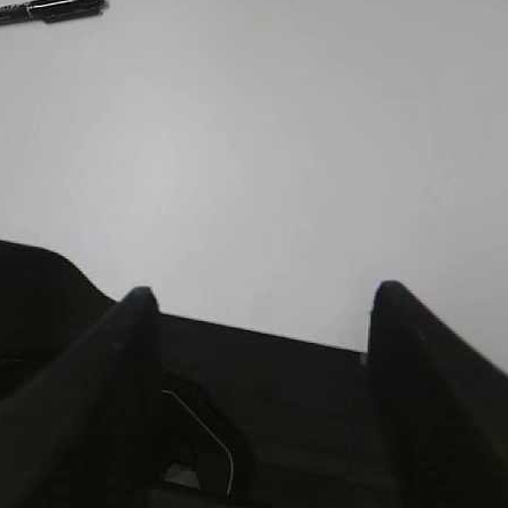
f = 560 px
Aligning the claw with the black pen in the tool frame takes 5.1 inches left and 1.6 inches up.
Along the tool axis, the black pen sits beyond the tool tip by 11.8 inches.
